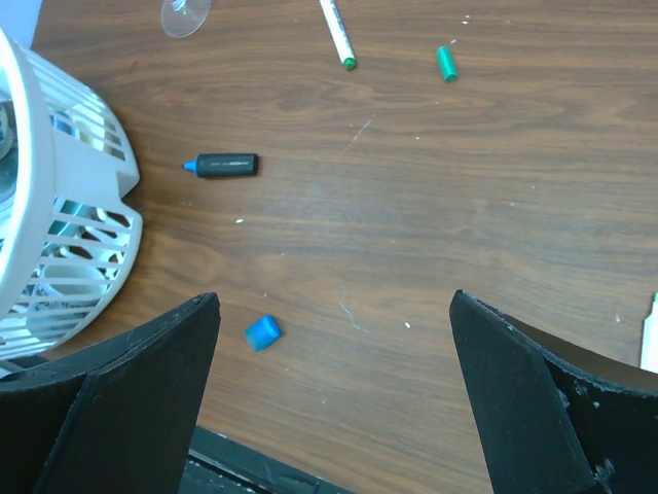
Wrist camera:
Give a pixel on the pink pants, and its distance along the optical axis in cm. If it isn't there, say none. none
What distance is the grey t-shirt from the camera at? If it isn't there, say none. none
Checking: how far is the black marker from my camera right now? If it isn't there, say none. 44 centimetres
